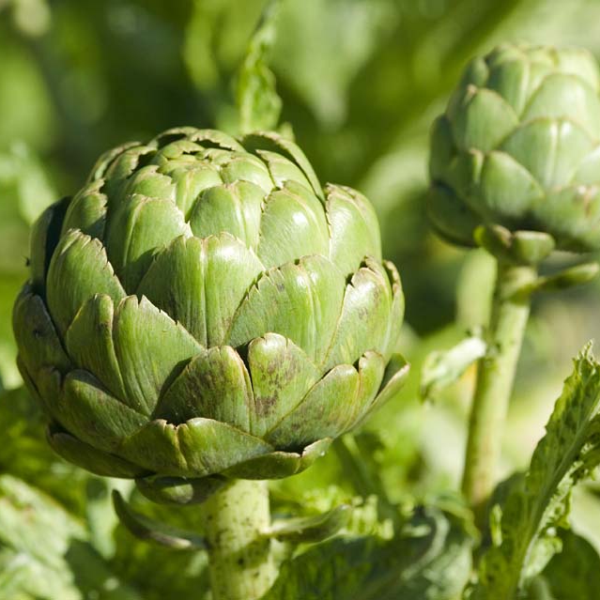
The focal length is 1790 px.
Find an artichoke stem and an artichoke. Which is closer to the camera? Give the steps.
Artichoke stem: at (495, 383), depth ~ 61.7 cm
Artichoke: at (207, 314), depth ~ 49.7 cm
Comparison: 49.7 < 61.7
Answer: artichoke
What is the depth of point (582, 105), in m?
0.577
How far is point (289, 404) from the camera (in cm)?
50.0
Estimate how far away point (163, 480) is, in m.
0.514
